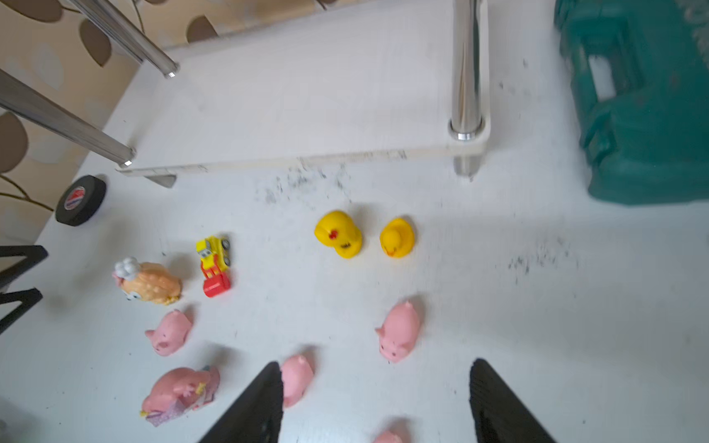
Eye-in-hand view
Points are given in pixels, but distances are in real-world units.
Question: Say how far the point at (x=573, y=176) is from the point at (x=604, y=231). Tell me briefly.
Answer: Roughly 5.8 cm in a straight line.

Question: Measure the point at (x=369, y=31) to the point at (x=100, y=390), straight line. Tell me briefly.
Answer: Around 55.9 cm, point to point.

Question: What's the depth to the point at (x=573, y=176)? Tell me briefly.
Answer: Somewhere near 26.8 cm.

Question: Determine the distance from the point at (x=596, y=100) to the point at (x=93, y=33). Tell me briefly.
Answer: That's roughly 98.5 cm.

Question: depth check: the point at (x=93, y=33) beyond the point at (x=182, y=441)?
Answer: yes

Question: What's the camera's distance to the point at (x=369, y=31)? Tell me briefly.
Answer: It's 37.6 cm away.

